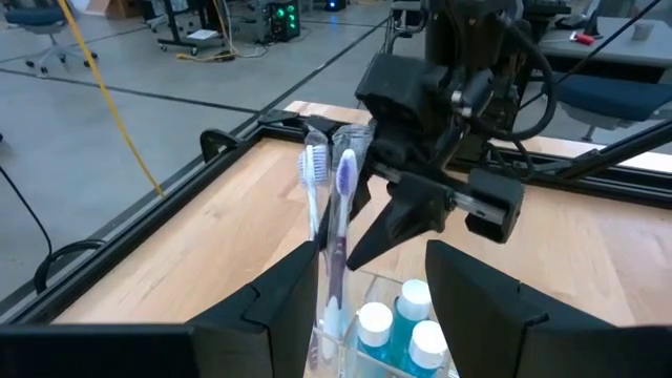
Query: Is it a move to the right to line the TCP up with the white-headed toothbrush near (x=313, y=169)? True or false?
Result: false
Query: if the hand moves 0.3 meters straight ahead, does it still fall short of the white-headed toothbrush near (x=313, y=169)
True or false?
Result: false
